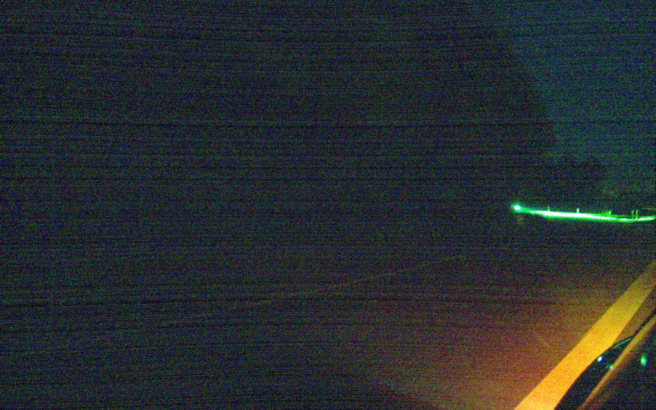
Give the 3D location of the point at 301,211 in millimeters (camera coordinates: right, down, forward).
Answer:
(-712, 326, 11072)

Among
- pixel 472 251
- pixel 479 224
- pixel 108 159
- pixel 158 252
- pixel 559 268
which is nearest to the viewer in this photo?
pixel 158 252

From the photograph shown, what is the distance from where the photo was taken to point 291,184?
11248 mm

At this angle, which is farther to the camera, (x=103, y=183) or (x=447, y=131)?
(x=447, y=131)

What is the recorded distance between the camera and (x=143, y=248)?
6235 mm

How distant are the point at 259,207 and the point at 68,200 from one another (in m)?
4.54

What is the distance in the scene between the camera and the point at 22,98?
636 cm

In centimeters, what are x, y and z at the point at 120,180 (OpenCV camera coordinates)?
(-461, -45, 770)

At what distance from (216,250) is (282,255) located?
1.65 metres

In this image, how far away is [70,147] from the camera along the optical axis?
6.88 m

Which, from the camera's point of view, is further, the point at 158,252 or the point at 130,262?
the point at 158,252

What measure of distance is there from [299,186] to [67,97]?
6.40 m

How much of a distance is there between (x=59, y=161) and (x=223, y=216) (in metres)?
3.65

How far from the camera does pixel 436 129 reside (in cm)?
1665

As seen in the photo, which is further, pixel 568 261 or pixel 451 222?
pixel 451 222

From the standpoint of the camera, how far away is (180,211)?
8.46 metres

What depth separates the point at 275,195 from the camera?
1070 centimetres

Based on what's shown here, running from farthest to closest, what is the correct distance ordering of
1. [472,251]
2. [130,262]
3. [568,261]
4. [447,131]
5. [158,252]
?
[447,131] > [472,251] > [568,261] > [158,252] > [130,262]

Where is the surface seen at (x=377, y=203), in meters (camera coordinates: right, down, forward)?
(2.06, 0.09, 13.09)

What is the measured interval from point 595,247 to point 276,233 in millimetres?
11301

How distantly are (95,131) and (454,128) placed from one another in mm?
13966

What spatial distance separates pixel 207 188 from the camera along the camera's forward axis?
9.42 m

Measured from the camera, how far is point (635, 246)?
12518mm
